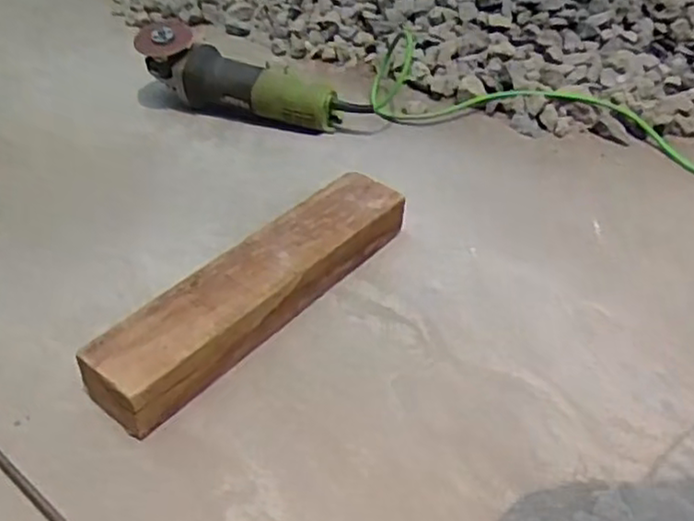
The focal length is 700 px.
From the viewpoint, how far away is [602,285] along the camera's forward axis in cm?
72.5

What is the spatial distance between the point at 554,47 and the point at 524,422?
2.372 feet

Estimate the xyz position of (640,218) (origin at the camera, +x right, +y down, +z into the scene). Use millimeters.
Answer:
(351, -50, 826)

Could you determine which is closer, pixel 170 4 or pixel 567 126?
pixel 567 126

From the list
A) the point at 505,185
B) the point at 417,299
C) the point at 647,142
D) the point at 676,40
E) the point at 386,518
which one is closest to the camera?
the point at 386,518

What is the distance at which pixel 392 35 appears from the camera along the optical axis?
114.2 cm

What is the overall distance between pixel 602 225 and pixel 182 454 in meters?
0.532

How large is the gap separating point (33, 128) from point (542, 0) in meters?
0.816

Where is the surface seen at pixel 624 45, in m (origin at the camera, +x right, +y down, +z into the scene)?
(0.448, -0.347, 1.108)

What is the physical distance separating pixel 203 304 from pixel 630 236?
0.494 meters

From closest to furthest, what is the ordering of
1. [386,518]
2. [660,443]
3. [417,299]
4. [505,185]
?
[386,518] < [660,443] < [417,299] < [505,185]

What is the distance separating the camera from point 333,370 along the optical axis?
63.0cm

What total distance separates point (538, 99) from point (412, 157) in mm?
227

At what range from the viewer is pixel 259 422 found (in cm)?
58.3

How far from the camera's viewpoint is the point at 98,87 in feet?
3.407

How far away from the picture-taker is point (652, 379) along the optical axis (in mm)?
629

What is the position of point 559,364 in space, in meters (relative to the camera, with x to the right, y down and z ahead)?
(0.195, 0.095, 0.641)

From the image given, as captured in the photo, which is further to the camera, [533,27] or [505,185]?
[533,27]

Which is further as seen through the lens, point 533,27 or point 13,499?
point 533,27

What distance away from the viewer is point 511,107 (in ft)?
3.299

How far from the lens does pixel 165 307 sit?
1.985ft

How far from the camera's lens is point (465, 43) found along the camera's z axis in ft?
3.565

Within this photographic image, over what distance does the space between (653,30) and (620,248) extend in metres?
0.552
